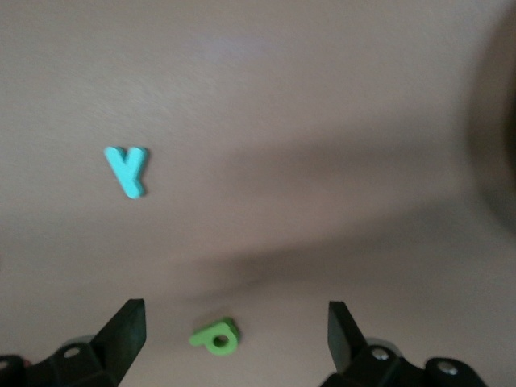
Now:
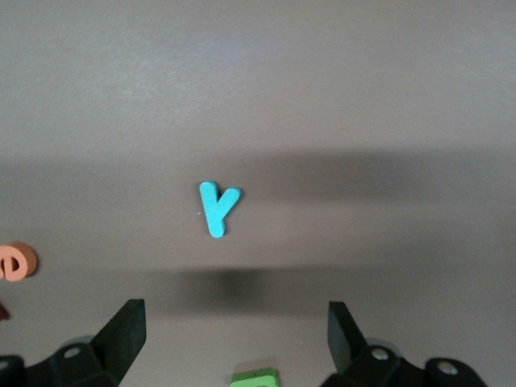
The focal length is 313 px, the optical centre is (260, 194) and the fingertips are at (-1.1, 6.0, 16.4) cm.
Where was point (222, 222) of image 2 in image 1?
[136, 183]
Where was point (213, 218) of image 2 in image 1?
[124, 178]
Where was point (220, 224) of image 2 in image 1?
[133, 185]
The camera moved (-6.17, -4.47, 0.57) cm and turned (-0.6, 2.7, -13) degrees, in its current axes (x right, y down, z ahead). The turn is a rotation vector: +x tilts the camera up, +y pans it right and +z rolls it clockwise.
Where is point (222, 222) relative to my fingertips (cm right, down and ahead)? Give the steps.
In image 1: (136, 183)
Lens distortion: small
Corrected for the turn = (136, 183) rotated by (0.6, -2.7, 13) degrees = (125, 150)
Disparity in x = 125 - 222 = -97 px
Pixels from centre = 125 - 260 = -135 px
Depth = (focal length * move right - pixels from centre * move ahead) / disparity = (313 * (-6.17) - (-135) * 0.57) / (-97) = (-1931.21 - (-76.95)) / (-97) = -1854.26 / (-97) = 19.1 cm
Right of the camera = (x - centre x) * depth / focal length = (222 - 260) * 19.1 / 313 = -2.3 cm
Down from the camera = (y - centre y) * depth / focal length = (222 - 194) * 19.1 / 313 = 1.7 cm
From the fingertips = (right, down, depth) - fingertips = (-2.3, 1.7, 19.1) - (-1.1, 6.0, 16.4) = (-1.2, -4.3, 2.7) cm
Is that point where the fingertips would close? no
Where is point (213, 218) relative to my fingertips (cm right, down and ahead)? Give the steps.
In image 1: (124, 178)
Lens distortion: small
Corrected for the turn = (124, 178) rotated by (0.6, -2.7, 13) degrees = (114, 142)
Disparity in x = 114 - 213 = -99 px
Pixels from centre = 114 - 260 = -146 px
Depth = (focal length * move right - pixels from centre * move ahead) / disparity = (313 * (-6.17) - (-146) * 0.57) / (-99) = (-1931.21 - (-83.22)) / (-99) = -1847.99 / (-99) = 18.7 cm
Right of the camera = (x - centre x) * depth / focal length = (213 - 260) * 18.7 / 313 = -2.8 cm
Down from the camera = (y - centre y) * depth / focal length = (218 - 194) * 18.7 / 313 = 1.4 cm
From the fingertips = (right, down, depth) - fingertips = (-2.8, 1.4, 18.7) - (-1.1, 6.0, 16.4) = (-1.7, -4.6, 2.3) cm
Is that point where the fingertips would close? no
